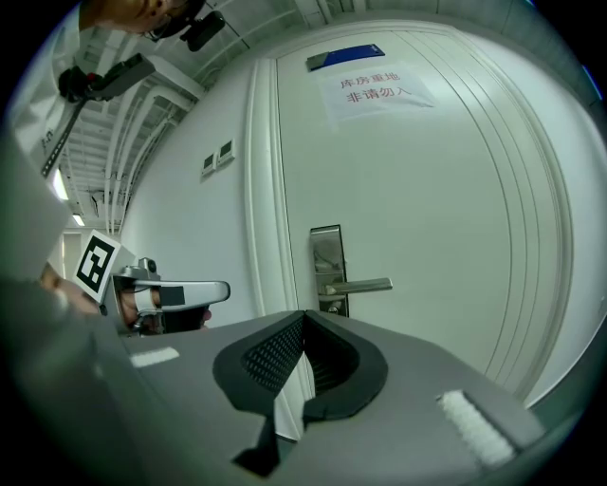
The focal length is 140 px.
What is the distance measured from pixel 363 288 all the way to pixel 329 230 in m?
0.14

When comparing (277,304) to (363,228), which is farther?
(277,304)

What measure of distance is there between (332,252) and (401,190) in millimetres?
197

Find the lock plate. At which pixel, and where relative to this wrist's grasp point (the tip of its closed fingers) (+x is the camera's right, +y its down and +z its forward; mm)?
[329,269], offset (61, 9, 200)

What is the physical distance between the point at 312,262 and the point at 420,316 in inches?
10.75

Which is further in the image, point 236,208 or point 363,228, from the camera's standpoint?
point 236,208

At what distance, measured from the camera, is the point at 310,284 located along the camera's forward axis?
0.33 meters

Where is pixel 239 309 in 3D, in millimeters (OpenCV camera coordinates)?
(-214, 227, 419)

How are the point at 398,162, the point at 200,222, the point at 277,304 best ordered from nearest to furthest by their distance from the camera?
the point at 398,162 < the point at 277,304 < the point at 200,222

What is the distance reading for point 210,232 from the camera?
1.551 feet

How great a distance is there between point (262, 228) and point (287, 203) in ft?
0.30

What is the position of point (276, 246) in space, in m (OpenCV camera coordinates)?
(-0.072, 0.014, 0.357)

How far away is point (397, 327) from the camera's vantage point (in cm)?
25.6

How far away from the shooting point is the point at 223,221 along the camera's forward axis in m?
0.44

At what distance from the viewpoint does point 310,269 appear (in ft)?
1.09

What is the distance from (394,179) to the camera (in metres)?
0.26

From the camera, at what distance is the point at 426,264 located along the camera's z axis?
9.26 inches

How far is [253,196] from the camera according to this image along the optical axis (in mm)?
367
